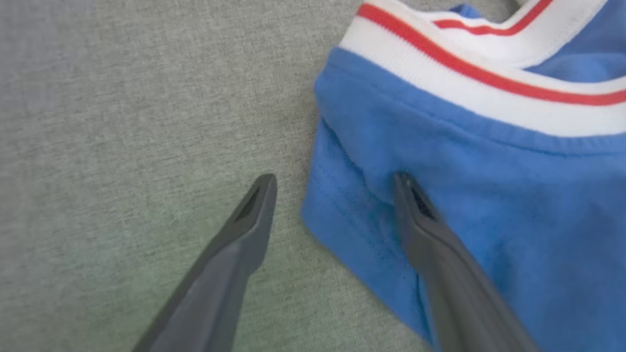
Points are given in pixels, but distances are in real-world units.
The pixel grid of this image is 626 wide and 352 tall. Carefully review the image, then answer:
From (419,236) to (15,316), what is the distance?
0.436 ft

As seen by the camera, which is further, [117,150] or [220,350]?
[117,150]

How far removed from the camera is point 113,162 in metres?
0.10

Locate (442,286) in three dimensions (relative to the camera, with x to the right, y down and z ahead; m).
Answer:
(0.029, 0.025, 0.066)

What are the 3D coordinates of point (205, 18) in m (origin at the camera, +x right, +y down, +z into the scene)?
(-0.041, -0.060, 0.109)

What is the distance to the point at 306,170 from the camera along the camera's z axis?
0.365ft

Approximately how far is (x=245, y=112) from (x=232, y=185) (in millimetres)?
28

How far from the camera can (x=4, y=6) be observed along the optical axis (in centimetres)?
10.0

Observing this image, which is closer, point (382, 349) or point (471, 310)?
point (471, 310)

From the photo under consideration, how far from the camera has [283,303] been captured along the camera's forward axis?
0.11 m

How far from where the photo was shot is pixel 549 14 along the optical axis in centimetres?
11.6

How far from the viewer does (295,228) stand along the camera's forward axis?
110 millimetres

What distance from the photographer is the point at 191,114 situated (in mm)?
106

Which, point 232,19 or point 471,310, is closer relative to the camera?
point 471,310

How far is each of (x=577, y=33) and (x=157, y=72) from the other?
169 millimetres

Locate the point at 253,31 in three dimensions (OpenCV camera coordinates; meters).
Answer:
(-0.023, -0.056, 0.111)

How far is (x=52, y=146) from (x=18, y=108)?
18 millimetres

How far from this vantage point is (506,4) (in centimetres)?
12.9

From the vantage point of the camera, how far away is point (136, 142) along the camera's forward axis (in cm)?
10.4
